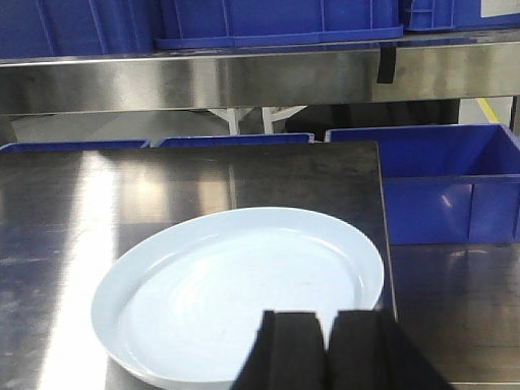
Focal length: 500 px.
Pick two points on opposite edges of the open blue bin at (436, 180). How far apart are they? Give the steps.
Actual size ≈ 27.5 cm
Edge pixels: (435, 126), (439, 242)
Apparent size = √((439 − 435)² + (242 − 126)²) = 116 px
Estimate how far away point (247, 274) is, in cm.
36.5
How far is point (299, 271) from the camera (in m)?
0.363
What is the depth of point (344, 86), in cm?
54.2
